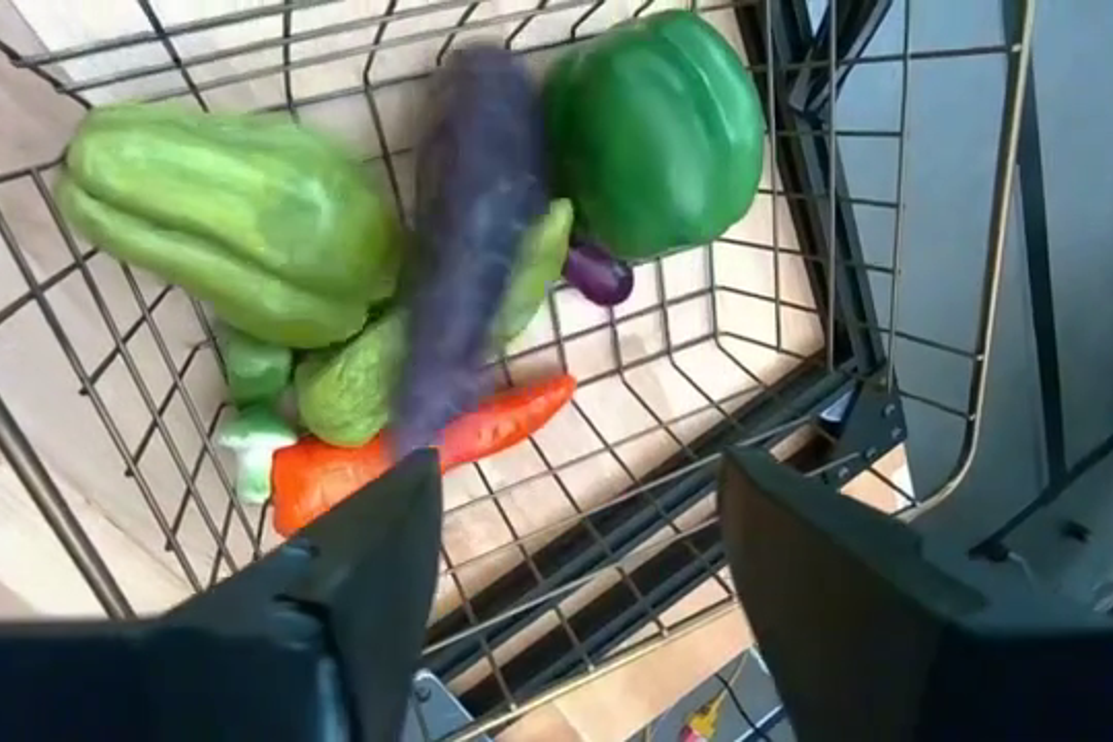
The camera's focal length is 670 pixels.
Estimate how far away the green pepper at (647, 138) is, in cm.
23.3
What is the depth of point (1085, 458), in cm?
203.2
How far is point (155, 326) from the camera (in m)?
0.25
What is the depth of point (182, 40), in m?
0.22
